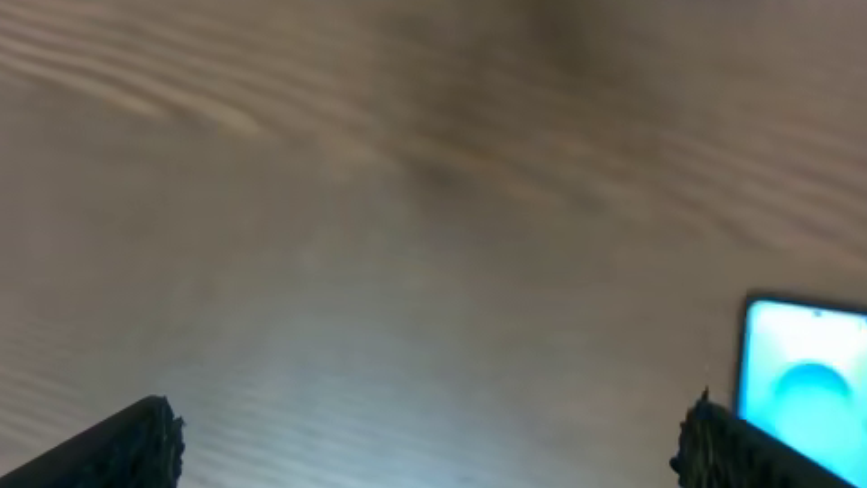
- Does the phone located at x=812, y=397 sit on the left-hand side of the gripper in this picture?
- no
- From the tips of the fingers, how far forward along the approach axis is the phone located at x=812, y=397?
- about 15.5 cm
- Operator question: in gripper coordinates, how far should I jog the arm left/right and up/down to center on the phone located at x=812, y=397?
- 19.1 cm right, 13.4 cm down
